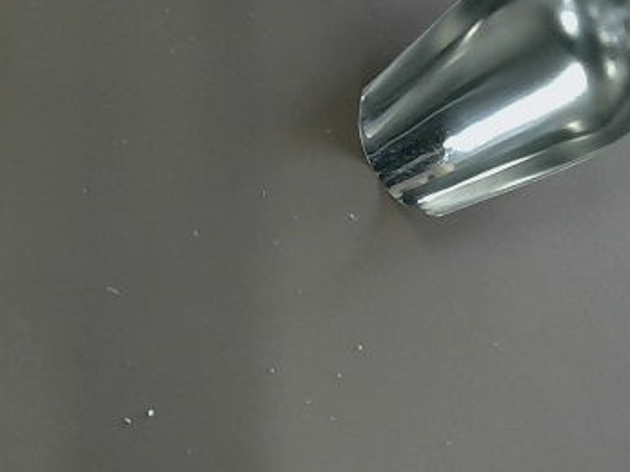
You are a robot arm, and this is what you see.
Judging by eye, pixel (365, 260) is 408 millimeters from the camera.
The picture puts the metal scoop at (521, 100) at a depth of 380 millimeters.
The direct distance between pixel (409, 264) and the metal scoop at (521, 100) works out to 95 millimeters.
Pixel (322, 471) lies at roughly 406 millimeters from the camera.
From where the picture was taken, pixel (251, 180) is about 413 millimeters away.
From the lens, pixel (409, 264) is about 406 millimeters away.
